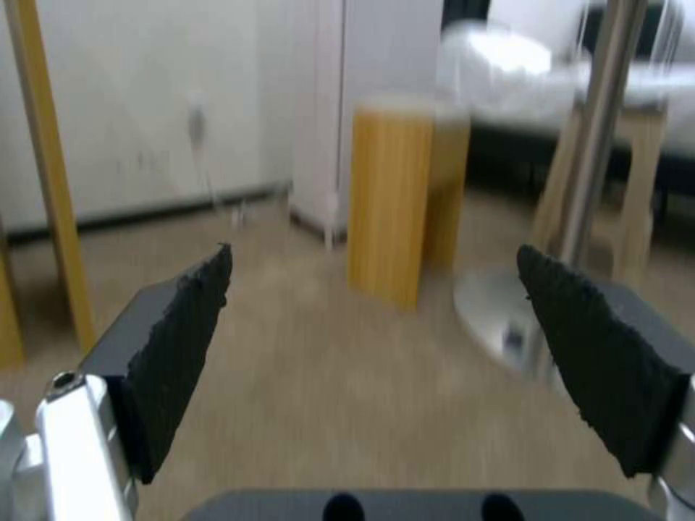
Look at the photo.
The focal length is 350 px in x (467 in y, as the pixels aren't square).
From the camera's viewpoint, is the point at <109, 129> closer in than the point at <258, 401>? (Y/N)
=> N.
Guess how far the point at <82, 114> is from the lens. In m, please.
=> Close to 1.2 m.
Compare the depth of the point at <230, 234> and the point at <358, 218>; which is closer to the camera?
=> That would be the point at <358, 218>.
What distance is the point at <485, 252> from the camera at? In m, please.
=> That's 1.4 m.
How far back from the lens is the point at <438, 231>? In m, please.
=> That's 1.2 m.
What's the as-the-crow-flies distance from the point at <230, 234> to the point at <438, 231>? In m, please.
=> Best guess: 0.8 m.
